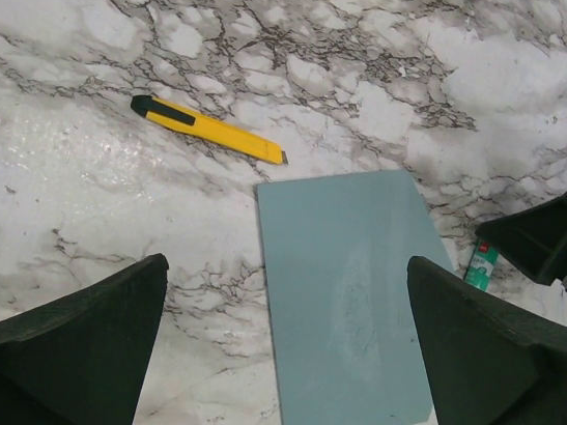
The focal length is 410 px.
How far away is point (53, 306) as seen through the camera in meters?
0.100

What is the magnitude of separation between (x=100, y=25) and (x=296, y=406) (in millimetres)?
296

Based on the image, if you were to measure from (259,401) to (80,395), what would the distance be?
0.229 meters

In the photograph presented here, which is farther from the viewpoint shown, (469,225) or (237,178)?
(469,225)

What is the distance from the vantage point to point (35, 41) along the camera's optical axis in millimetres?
244

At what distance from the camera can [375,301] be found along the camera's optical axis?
0.327 m

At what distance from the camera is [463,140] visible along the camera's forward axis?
1.154 ft

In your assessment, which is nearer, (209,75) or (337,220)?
(209,75)

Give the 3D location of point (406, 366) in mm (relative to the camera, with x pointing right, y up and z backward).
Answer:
(105, -132, -340)

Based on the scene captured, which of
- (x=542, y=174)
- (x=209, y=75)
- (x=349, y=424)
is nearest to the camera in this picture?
(x=209, y=75)

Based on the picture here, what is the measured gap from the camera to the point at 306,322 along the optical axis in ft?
1.007

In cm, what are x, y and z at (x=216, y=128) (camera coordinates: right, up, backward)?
(-4.4, 5.6, -27.1)

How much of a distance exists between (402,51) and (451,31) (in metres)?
0.056

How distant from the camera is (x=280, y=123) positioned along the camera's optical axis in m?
0.295

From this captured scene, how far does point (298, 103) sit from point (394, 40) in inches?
4.01

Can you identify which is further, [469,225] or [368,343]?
[469,225]

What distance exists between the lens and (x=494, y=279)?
0.371 m

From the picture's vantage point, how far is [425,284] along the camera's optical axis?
12.7 cm

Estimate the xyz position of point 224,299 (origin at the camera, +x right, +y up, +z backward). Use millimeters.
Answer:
(-41, -61, -287)

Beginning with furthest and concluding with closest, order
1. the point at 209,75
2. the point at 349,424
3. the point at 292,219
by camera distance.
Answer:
the point at 349,424 → the point at 292,219 → the point at 209,75

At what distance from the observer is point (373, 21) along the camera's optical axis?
0.317 m

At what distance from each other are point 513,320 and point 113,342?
0.098 meters

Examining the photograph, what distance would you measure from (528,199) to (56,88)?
0.401m
